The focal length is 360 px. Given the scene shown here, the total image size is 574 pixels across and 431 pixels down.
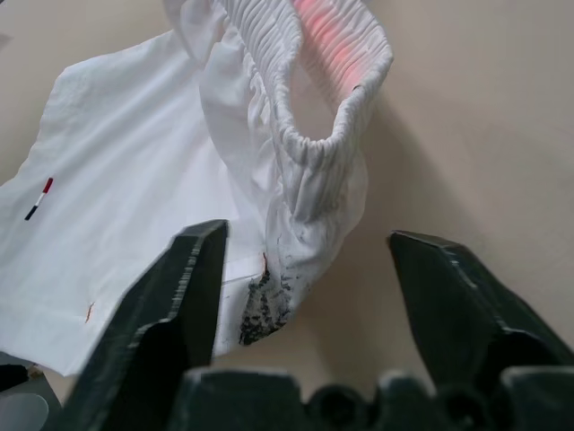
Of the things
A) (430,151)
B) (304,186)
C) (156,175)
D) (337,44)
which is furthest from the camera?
(156,175)

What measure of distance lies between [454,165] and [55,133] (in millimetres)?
313

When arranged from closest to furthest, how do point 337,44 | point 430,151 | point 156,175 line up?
point 337,44
point 430,151
point 156,175

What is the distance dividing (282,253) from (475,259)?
0.144 ft

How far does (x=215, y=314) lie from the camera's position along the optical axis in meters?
0.079

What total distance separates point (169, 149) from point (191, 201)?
0.185ft

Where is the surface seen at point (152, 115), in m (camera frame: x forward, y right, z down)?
(0.276, -0.102, -0.077)

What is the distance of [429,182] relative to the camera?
168mm

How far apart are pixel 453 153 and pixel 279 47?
11.5 cm

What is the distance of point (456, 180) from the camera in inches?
6.47

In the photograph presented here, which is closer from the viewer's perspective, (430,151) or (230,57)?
(230,57)

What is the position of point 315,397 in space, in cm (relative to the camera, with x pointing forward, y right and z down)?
(6.1, 0.6, 3.2)

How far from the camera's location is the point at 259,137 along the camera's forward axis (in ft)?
0.362

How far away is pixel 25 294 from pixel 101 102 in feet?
0.526

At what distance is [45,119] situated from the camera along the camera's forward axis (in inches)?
12.06

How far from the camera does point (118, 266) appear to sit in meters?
0.220

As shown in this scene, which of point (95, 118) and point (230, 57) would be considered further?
point (95, 118)

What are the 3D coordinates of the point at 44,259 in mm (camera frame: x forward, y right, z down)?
(246, -168, 32)

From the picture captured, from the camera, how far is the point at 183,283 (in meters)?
0.064

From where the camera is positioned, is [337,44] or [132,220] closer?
[337,44]

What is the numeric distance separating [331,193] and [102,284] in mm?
192

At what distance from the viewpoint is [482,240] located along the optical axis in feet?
0.474

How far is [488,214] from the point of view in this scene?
15.0cm
